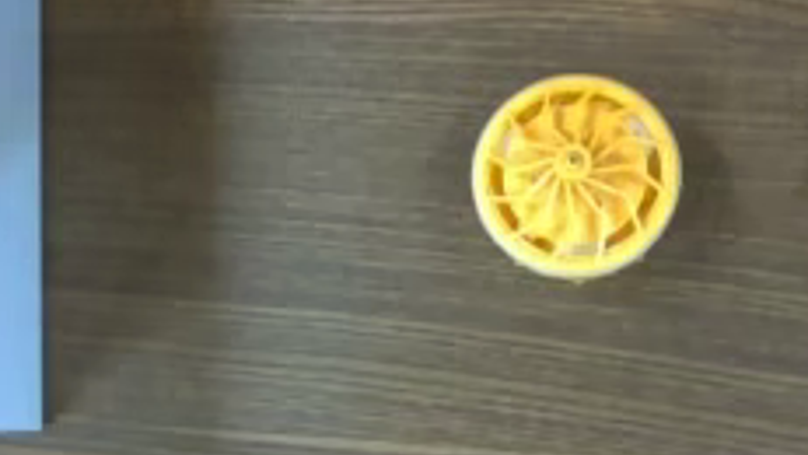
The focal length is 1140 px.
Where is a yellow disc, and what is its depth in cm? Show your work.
Location: (575, 176)
Opposite edges: (503, 248), (649, 102)
Apparent size = sqrt((649 - 503)**2 + (248 - 102)**2) = 206 px
True size ~ 5.1 cm
Depth = focal length * true size / apparent size = 1140 * 5.1 / 206 = 28.2 cm
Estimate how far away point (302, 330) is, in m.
0.317
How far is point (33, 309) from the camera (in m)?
0.328
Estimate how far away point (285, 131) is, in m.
0.325
